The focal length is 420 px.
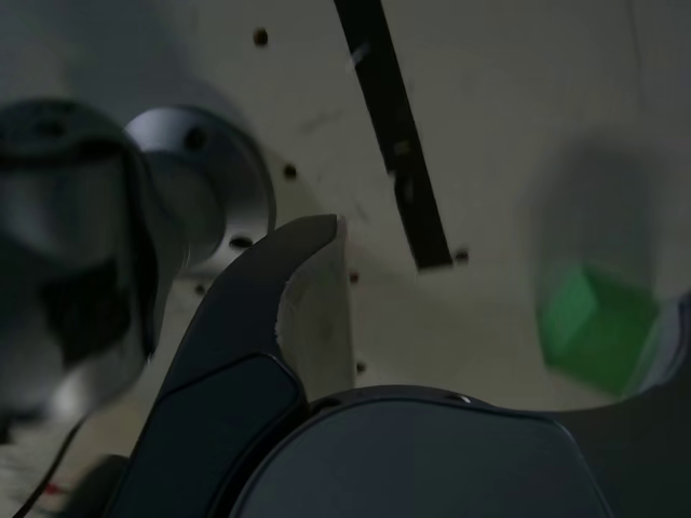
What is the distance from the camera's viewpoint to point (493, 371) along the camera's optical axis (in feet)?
0.831

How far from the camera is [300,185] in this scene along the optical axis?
9.25 inches

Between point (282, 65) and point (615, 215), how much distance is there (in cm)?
17.7

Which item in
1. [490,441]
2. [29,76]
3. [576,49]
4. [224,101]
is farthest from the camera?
[29,76]

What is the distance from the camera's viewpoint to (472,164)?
205 mm

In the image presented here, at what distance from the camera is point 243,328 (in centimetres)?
7.8

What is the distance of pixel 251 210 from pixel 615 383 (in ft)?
0.658

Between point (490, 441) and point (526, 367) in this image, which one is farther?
point (526, 367)

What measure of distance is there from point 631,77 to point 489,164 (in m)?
0.064

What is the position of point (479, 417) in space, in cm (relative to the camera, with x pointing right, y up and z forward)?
(1.9, -2.2, 5.8)

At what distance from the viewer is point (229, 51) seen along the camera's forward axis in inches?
8.43

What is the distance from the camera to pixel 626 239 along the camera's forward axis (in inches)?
7.87

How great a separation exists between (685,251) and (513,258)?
0.246 feet

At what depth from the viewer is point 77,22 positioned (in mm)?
231

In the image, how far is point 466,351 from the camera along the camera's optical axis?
253mm

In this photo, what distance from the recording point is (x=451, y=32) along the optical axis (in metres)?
0.184

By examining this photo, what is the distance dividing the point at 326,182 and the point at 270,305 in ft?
0.514

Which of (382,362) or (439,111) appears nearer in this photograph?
(439,111)

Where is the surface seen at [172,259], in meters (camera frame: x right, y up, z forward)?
(-0.078, 0.000, 0.194)

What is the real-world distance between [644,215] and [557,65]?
0.080m

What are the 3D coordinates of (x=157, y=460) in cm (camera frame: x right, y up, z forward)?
(-2.7, -2.9, 6.0)

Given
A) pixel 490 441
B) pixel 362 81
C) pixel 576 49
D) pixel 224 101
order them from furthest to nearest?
pixel 224 101 > pixel 362 81 > pixel 576 49 > pixel 490 441

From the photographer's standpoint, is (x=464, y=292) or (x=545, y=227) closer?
(x=545, y=227)
